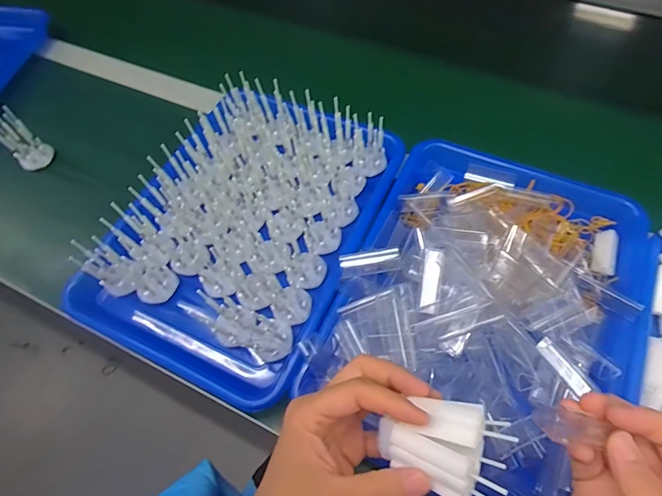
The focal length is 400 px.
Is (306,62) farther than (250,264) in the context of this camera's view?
Yes

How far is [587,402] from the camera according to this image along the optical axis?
0.217 meters

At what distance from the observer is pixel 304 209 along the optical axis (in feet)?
1.430

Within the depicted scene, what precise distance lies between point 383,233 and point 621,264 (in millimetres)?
234

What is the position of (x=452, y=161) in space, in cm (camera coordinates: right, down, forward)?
(14.1, -10.1, 46.0)

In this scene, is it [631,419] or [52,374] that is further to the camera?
[52,374]

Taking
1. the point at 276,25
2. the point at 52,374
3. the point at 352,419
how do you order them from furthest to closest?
1. the point at 276,25
2. the point at 52,374
3. the point at 352,419

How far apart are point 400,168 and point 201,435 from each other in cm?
148.8

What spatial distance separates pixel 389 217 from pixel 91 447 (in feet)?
4.844

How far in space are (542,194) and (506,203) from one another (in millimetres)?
45

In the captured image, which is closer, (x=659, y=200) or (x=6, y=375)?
(x=659, y=200)

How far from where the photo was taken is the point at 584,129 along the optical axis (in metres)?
1.210

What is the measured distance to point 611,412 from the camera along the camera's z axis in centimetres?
21.2

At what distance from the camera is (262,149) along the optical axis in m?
0.481

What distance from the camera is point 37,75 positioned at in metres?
0.656

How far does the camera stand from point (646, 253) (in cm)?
37.1

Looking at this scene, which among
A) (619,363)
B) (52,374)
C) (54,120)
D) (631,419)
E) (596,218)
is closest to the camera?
(631,419)

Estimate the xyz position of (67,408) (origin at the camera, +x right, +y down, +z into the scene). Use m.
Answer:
(-0.833, 0.508, 1.309)

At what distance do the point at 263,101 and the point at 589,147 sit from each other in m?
1.122

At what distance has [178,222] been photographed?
450 mm

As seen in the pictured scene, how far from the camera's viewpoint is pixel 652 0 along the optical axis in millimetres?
1530

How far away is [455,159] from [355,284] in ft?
0.653

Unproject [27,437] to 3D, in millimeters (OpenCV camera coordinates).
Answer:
(-927, 580, 1270)
